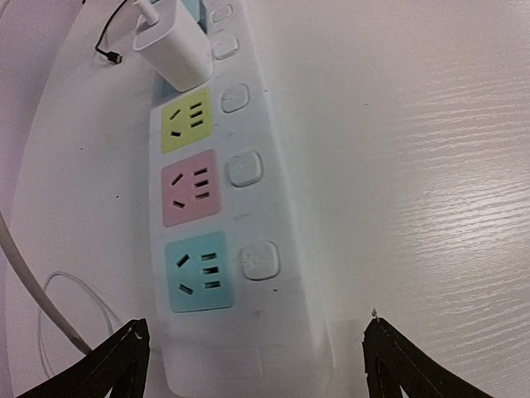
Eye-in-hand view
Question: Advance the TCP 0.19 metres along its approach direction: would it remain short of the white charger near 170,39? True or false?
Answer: false

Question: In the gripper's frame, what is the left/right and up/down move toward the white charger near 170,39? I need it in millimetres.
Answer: 43 left and 105 up

